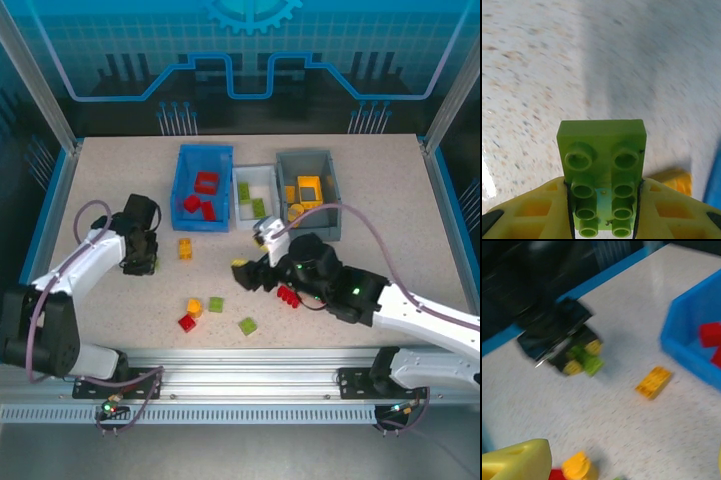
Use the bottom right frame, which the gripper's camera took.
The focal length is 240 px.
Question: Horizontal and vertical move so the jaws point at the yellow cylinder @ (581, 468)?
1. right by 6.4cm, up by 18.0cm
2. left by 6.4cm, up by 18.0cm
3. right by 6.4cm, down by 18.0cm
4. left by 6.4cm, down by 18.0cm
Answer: 4

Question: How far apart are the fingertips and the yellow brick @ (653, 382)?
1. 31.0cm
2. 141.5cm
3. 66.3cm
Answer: 1

